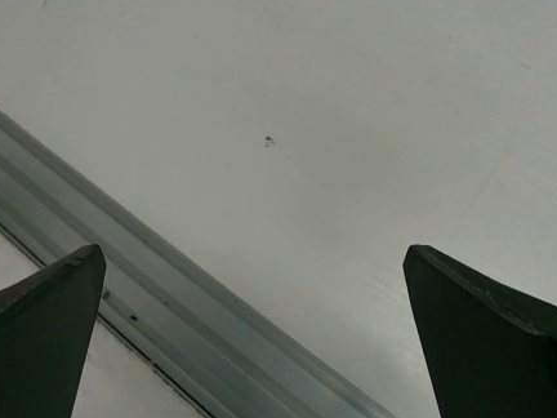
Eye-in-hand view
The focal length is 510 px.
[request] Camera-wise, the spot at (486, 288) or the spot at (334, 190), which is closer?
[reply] The spot at (486, 288) sits closer.
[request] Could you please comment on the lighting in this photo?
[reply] The lighting is rather dim and soft, giving the scene a muted grey look.
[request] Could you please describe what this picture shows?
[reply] Two dark gripper fingers reach in from the lower corners over a pale, lightly marked surface, with a grooved grey metal strip running diagonally across the lower left.
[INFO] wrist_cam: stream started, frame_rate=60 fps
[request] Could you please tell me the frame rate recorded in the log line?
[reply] 60 fps
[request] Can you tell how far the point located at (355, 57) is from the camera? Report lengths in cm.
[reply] 41.6 centimetres, roughly.
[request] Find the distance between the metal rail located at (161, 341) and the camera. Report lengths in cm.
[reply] 39.3 centimetres from the camera.
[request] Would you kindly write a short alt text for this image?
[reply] Dark gripper fingers above a pale surface with a diagonal grooved metal strip.
